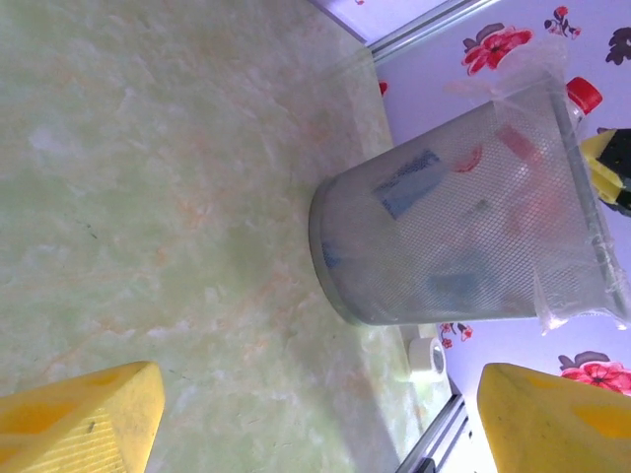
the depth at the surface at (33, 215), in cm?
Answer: 23.5 centimeters
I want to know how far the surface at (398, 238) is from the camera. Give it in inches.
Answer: 15.4 inches
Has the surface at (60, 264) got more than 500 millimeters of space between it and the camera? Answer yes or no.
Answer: No
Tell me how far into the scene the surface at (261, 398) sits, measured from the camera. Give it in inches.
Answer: 13.8 inches
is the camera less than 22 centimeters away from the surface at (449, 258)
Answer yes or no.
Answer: No
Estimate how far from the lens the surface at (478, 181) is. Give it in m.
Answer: 0.331 meters
